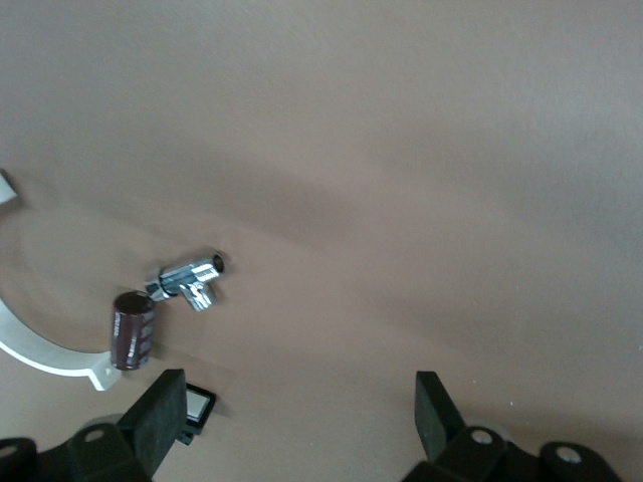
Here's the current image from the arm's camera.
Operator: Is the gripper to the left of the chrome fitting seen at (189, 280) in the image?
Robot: no
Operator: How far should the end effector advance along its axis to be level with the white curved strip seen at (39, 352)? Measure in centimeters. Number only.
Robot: 17.8
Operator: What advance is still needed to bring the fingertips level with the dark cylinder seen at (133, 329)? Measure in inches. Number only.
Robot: 5.4
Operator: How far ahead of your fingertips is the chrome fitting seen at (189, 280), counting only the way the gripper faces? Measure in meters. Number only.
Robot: 0.119
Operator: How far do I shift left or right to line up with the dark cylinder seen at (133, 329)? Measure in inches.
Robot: left 5.5
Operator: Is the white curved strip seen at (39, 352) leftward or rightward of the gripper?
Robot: left
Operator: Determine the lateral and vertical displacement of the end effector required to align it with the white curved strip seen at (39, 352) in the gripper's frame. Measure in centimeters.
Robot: left 24.6 / down 5.0
